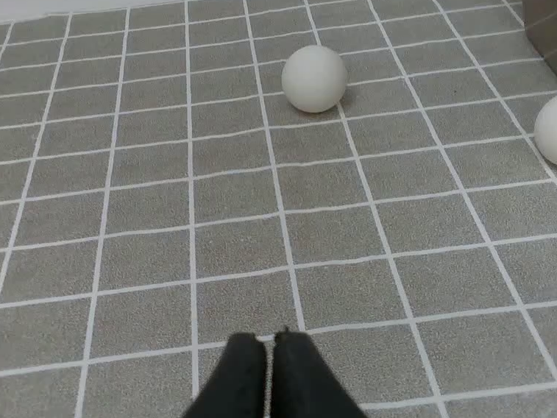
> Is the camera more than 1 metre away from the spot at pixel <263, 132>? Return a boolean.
false
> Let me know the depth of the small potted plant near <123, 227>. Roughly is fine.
not in view
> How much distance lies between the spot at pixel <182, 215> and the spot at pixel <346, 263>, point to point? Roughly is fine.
around 0.09 metres
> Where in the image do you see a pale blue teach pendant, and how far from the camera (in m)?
pale blue teach pendant not visible
